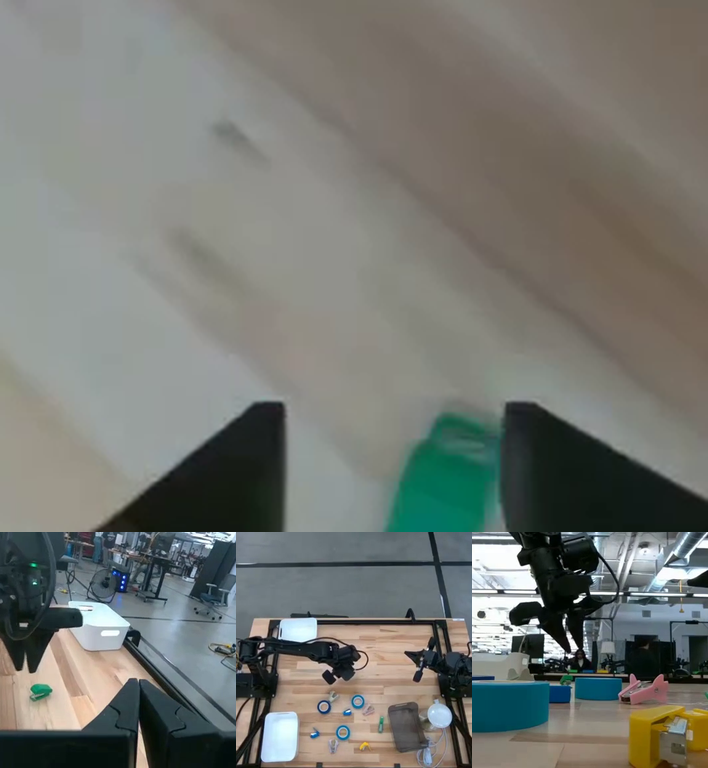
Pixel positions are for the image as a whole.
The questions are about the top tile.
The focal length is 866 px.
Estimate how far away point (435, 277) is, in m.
0.179
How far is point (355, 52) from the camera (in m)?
0.178
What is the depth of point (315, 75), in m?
0.181
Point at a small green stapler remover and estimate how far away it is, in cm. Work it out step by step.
Pixel: (437, 514)
Endpoints: (395, 496), (483, 526)
Size in pixels = √((483 − 395)² + (526 − 496)²) = 93 px
True size ≈ 1.8 cm
Distance = focal length × true size ÷ size in pixels = 866 × 1.8 ÷ 93 = 16.8 cm
